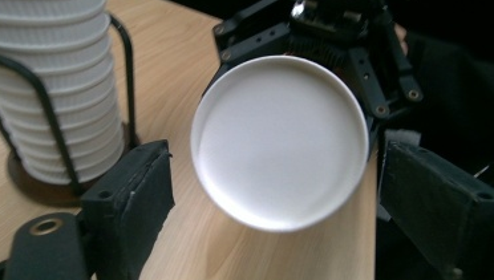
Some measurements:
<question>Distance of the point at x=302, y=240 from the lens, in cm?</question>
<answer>25.6 cm</answer>
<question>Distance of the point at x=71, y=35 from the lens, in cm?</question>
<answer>16.5 cm</answer>
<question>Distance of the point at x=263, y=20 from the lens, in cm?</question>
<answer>18.8 cm</answer>
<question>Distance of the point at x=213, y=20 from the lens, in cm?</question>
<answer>56.1 cm</answer>
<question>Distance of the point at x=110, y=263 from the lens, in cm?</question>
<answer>6.8 cm</answer>
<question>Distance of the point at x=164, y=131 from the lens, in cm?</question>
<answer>31.8 cm</answer>
